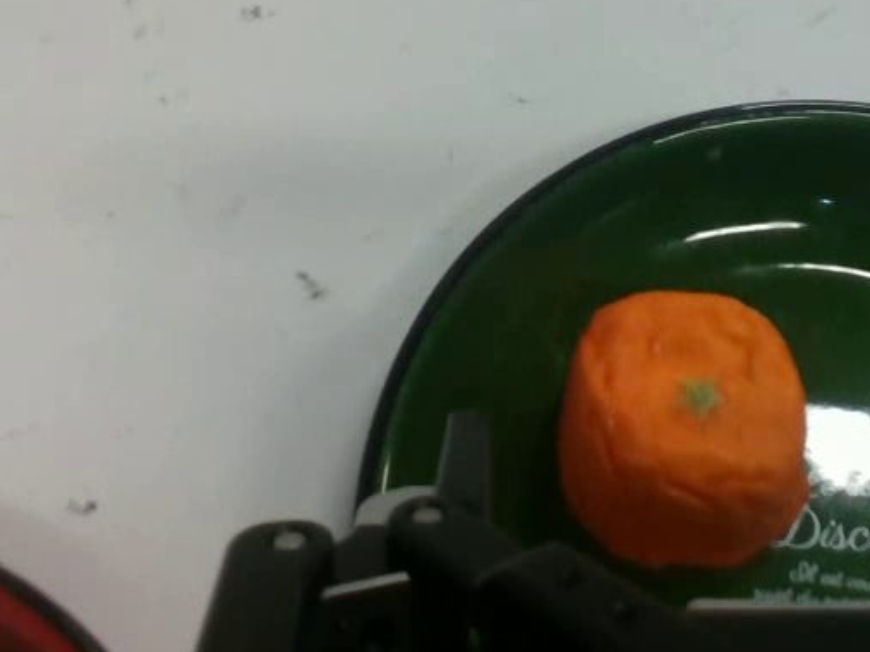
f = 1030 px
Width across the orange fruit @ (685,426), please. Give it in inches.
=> 2.2 inches
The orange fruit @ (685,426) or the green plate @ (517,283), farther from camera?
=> the green plate
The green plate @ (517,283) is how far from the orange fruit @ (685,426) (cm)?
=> 6.2 centimetres
